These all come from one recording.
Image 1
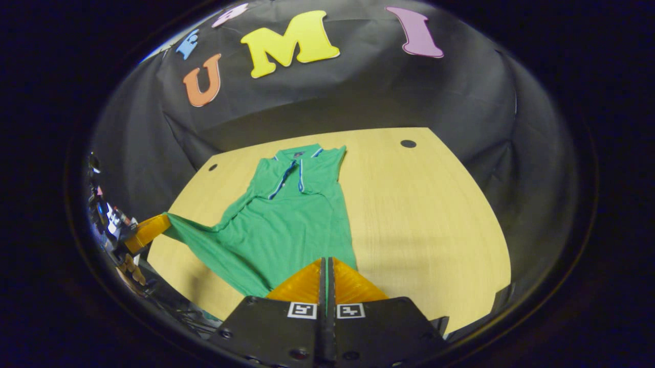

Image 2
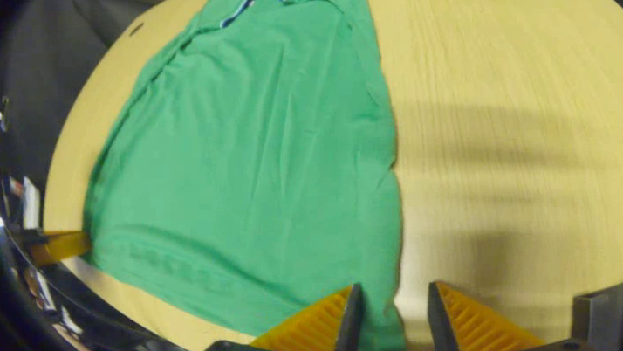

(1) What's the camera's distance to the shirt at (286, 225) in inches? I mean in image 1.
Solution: 12.7 in
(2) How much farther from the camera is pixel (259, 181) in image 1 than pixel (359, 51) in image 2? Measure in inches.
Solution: 9.8 in
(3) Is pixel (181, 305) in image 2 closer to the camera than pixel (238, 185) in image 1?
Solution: yes
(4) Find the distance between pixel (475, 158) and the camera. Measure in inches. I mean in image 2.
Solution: 5.5 in
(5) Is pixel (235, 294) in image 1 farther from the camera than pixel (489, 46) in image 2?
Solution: yes
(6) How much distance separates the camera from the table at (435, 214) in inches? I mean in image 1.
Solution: 10.7 in
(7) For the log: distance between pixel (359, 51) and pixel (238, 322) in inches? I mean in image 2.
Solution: 9.2 in
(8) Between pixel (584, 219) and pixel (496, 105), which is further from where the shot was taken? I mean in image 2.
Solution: pixel (496, 105)
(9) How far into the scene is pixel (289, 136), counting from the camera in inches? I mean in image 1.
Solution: 26.0 in
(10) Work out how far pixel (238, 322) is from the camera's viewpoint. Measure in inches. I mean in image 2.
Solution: 5.8 in
